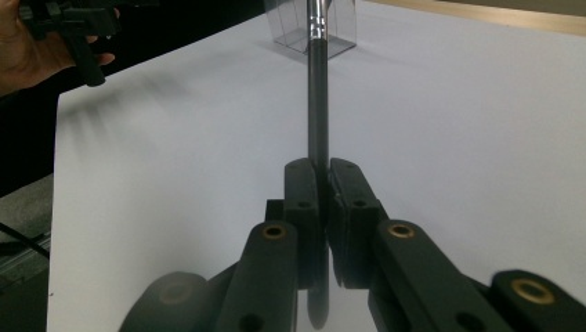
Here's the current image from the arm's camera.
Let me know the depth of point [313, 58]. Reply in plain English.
Approximately 9.4 cm.
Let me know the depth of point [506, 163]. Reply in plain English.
Approximately 20.2 cm.
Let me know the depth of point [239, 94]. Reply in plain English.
Approximately 35.3 cm.
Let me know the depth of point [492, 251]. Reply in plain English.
Approximately 16.2 cm.
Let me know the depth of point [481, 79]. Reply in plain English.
Approximately 27.8 cm.
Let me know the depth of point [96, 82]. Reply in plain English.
Approximately 38.4 cm.
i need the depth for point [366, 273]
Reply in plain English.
Estimated at 7.8 cm.
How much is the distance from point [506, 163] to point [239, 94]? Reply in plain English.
Around 26.9 cm.
